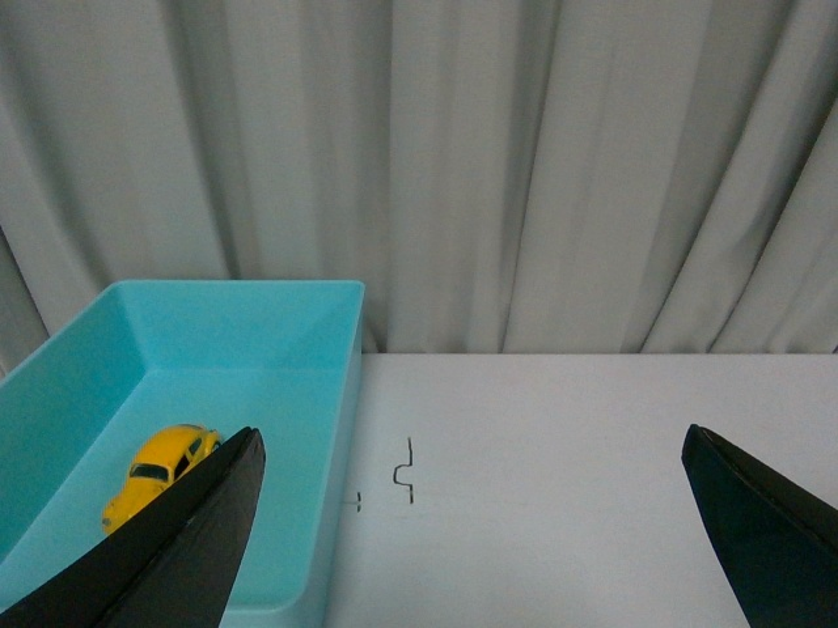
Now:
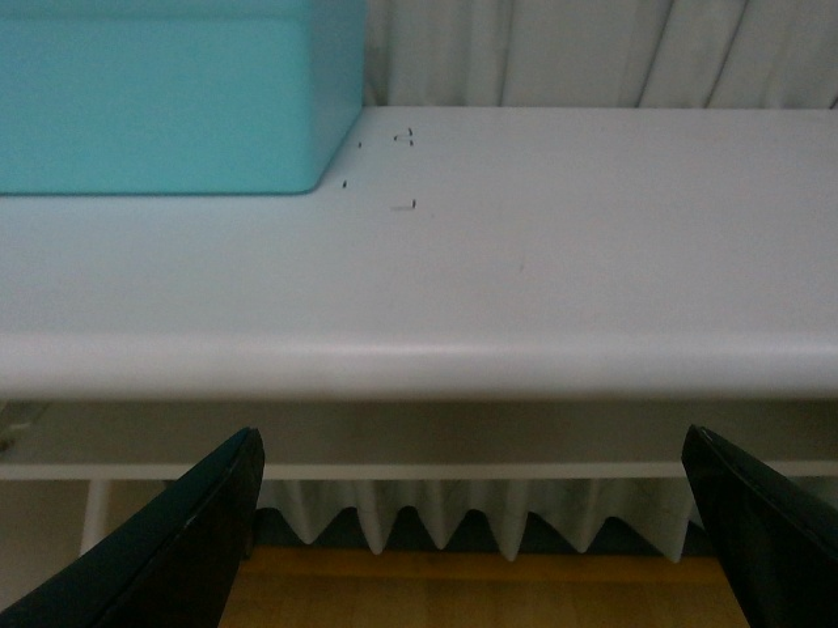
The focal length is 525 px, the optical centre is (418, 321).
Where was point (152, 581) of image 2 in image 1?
on the gripper
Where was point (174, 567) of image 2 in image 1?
on the gripper
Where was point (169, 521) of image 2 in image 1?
on the gripper
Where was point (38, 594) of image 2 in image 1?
on the gripper
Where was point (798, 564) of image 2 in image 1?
on the gripper
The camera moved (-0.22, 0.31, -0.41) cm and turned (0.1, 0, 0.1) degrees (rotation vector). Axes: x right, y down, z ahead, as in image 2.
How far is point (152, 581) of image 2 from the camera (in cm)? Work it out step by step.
Same point in image 1: it moves with the camera, so can't triangulate
Depth by eye: about 6.6 cm
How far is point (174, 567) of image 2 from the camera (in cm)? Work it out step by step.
Same point in image 1: it moves with the camera, so can't triangulate
Depth by eye: about 7.1 cm
